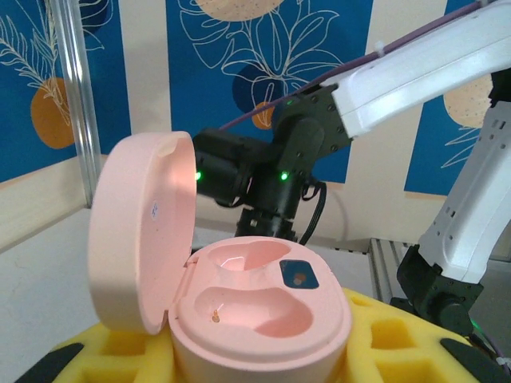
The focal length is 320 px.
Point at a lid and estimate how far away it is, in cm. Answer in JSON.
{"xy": [132, 238], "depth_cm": 4.9}
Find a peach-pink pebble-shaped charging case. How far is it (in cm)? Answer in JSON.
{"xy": [254, 307], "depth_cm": 6.9}
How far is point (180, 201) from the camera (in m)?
0.092
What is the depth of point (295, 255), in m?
0.087
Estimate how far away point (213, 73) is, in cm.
68.3
